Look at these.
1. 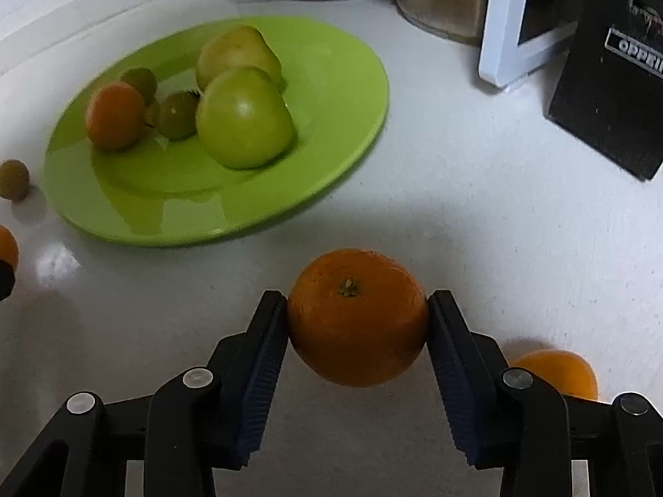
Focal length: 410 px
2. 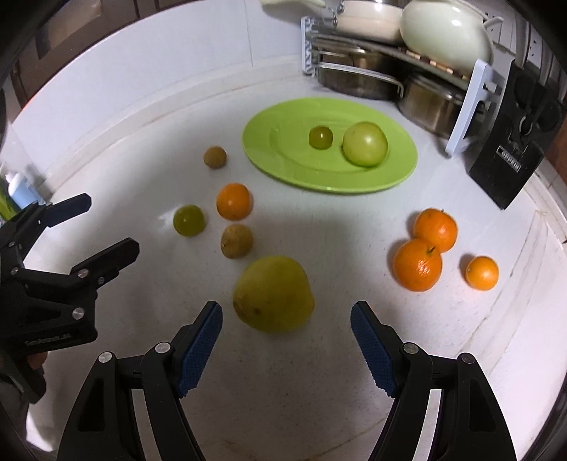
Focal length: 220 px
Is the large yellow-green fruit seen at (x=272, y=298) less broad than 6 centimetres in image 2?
yes
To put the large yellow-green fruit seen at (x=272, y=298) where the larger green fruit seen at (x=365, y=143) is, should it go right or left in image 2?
right
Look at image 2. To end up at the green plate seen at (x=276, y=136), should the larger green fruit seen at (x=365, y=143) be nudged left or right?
left
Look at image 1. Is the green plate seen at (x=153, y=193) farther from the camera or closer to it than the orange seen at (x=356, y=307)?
farther
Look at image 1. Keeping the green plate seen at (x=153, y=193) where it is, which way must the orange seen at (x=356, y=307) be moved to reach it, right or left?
left
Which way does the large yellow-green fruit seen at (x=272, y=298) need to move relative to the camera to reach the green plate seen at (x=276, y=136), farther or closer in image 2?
farther
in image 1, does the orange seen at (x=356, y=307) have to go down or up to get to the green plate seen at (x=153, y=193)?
up
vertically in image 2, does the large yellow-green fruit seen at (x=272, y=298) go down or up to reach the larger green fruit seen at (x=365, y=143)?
up
